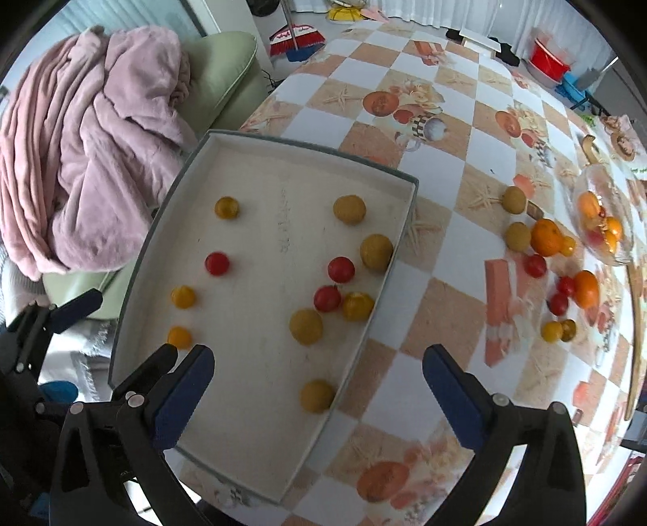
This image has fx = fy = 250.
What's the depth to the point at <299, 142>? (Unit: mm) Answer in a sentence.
The range from the camera to the point at <299, 142> is 187 millimetres.
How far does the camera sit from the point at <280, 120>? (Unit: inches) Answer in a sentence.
The distance between the lens and the point at <280, 120> is 9 inches.
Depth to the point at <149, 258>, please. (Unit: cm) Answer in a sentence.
Along the camera's viewing axis, the point at <149, 258> is 20 centimetres out.
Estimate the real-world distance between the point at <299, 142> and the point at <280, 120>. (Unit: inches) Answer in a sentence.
The segment joining the point at <299, 142> and the point at <280, 120> has a length of 3 inches.
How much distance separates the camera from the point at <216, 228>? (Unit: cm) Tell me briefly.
The point at <216, 228> is at a depth of 22 centimetres.
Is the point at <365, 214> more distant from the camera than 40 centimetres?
no
